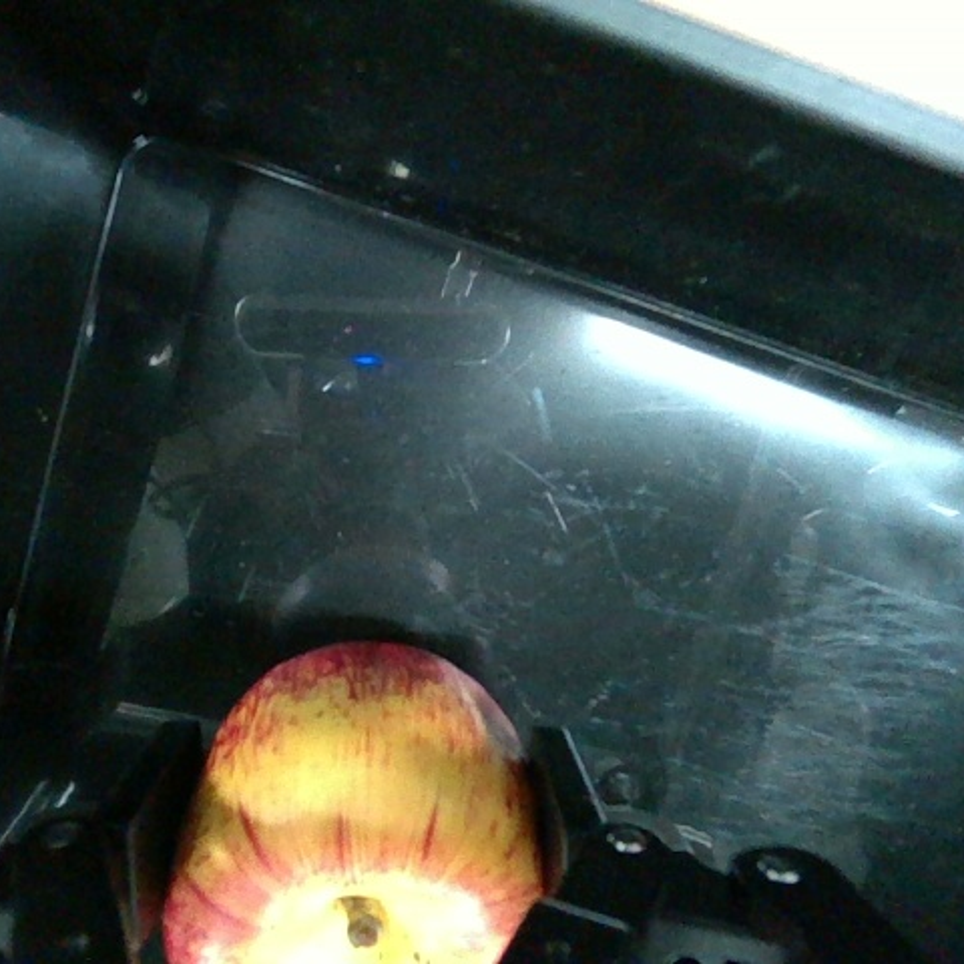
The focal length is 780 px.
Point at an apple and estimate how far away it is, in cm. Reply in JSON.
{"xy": [358, 828], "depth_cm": 12.1}
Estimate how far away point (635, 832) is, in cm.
11.3
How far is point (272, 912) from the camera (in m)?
0.121
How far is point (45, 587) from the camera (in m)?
0.177
